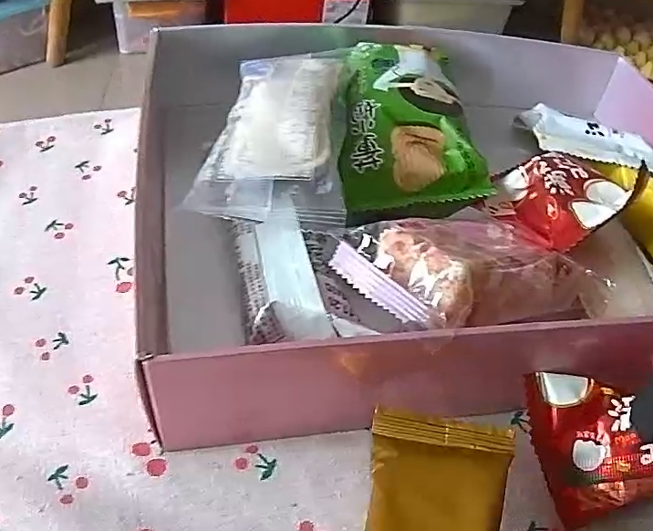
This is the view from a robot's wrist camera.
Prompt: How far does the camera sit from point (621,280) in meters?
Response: 0.241 m

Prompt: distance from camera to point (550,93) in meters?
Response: 0.358 m

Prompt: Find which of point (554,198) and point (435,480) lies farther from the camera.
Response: point (554,198)

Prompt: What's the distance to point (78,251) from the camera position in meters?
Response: 0.258 m

